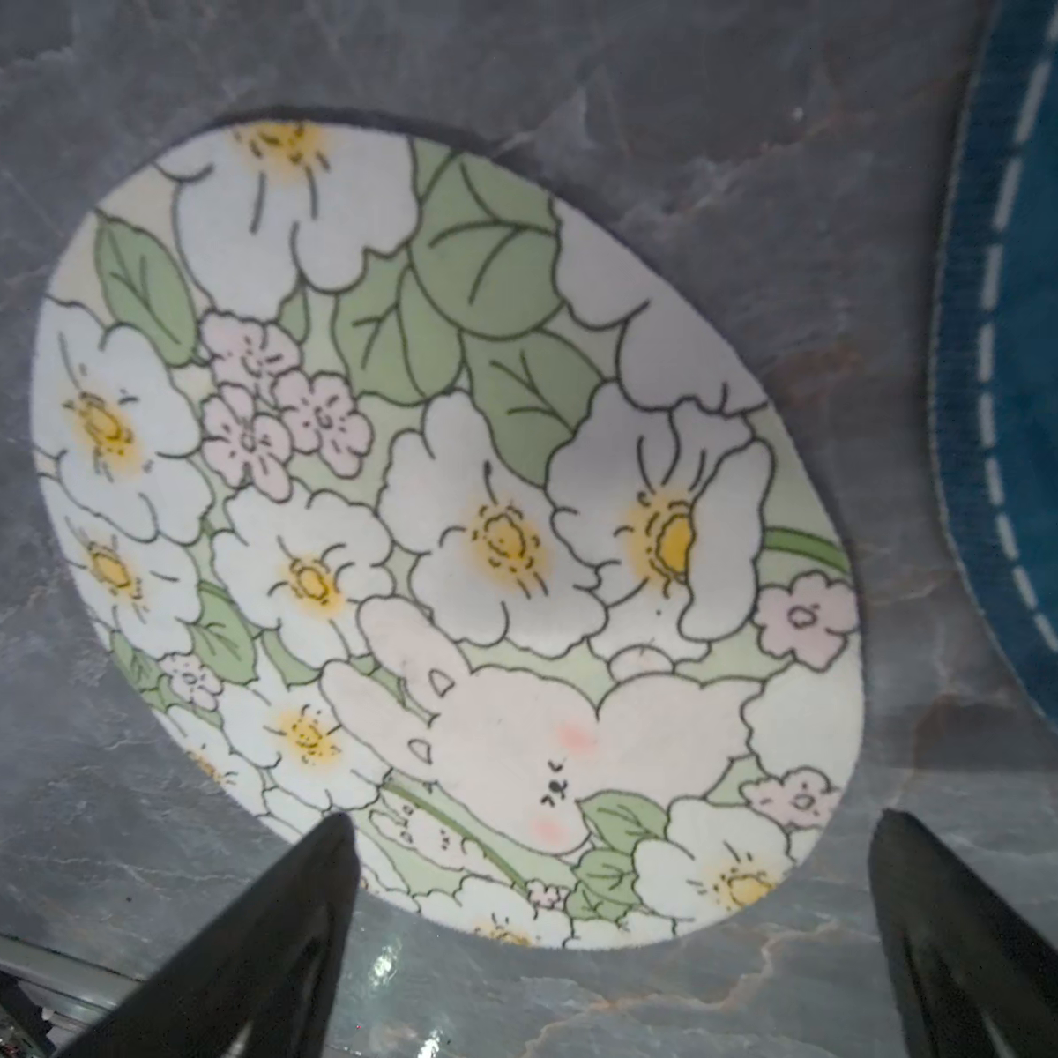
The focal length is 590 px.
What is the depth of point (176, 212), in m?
0.095
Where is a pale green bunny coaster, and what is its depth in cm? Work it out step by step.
Position in the image: (445, 531)
Opposite edges: (107, 197), (785, 876)
Apparent span = √((785 - 107)² + (876 - 197)²) = 960 px
Physical span ≈ 16.9 cm
Depth = focal length · physical span / apparent span = 590 · 16.9 / 960 = 10.4 cm
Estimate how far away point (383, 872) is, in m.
0.162
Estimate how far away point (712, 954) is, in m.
0.141
